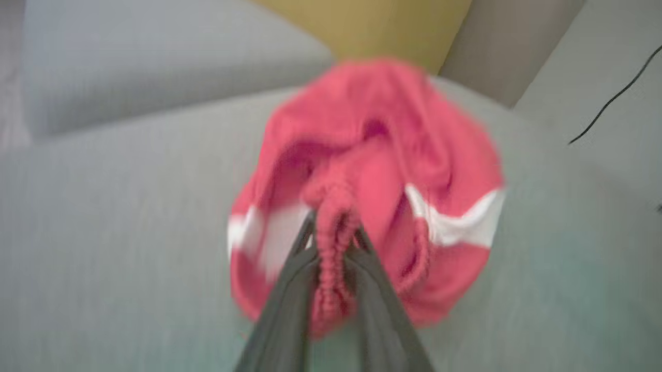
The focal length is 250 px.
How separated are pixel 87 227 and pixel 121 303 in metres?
0.06

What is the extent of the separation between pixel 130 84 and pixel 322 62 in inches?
15.05

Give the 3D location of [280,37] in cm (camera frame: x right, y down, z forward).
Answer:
(-11.3, -35.7, 55.7)

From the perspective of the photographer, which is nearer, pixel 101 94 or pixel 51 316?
pixel 51 316

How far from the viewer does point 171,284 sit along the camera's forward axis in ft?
0.43

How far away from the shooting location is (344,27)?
23.89 inches

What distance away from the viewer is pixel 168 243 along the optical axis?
14.7 cm

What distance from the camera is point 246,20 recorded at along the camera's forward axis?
1.918 ft

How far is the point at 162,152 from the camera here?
0.20m

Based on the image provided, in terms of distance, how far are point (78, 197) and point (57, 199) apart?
12 mm

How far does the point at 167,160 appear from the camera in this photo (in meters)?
0.20

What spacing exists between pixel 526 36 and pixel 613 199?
1.687 ft

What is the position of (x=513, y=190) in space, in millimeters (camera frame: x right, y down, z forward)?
(199, -7, 271)

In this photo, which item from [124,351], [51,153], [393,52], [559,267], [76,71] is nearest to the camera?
[124,351]

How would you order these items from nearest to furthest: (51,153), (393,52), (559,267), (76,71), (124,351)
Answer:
(124,351), (51,153), (559,267), (76,71), (393,52)

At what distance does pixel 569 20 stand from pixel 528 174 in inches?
27.84

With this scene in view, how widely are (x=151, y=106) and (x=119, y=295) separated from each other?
0.36m

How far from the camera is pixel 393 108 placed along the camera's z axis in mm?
177

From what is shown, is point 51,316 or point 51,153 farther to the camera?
point 51,153

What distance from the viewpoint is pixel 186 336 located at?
4.59 inches

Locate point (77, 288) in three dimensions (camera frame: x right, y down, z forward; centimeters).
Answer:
(-12.7, 4.6, 12.1)

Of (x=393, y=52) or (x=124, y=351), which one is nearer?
(x=124, y=351)

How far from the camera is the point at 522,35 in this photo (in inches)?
24.04
